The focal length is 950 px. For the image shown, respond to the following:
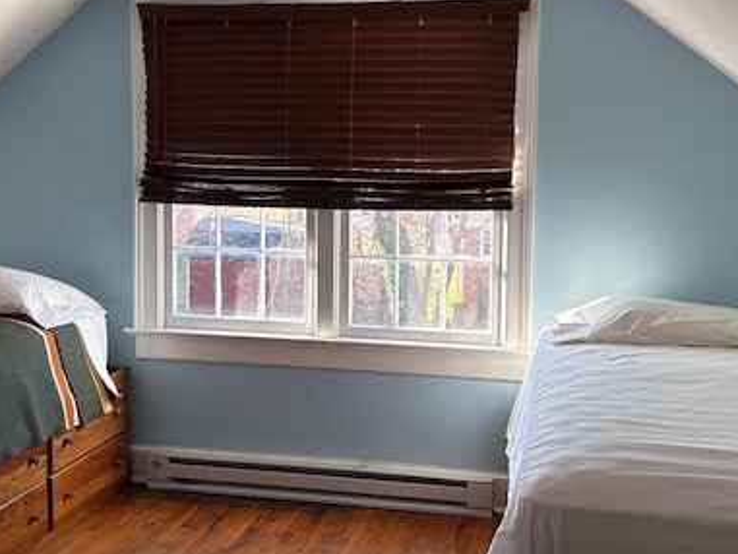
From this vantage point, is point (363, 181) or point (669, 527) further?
point (363, 181)

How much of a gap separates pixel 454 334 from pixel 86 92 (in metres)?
1.83

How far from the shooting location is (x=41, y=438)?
3336 mm

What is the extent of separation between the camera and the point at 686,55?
3.50 metres

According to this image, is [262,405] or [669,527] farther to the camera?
[262,405]

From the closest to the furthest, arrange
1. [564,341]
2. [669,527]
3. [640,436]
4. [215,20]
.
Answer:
1. [669,527]
2. [640,436]
3. [564,341]
4. [215,20]

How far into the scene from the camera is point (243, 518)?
3.78 metres

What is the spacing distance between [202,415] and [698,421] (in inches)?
90.7

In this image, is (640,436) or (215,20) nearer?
(640,436)

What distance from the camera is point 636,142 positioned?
3.57m

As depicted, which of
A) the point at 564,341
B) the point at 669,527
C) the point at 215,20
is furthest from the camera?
the point at 215,20

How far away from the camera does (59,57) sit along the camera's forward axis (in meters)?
3.98

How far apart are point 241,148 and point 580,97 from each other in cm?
135

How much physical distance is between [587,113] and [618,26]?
34 centimetres

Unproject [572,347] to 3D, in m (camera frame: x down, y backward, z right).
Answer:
(0.23, -3.14, 0.67)

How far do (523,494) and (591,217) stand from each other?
190cm

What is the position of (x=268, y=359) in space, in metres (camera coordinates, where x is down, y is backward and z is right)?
(0.34, -3.95, -0.41)

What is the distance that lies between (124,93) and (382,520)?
2016mm

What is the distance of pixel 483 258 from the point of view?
380cm

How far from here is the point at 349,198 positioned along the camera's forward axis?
12.3ft

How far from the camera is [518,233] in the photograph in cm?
371

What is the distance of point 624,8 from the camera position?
3.52m

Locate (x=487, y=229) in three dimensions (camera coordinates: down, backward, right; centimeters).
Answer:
(-19, -379, 47)
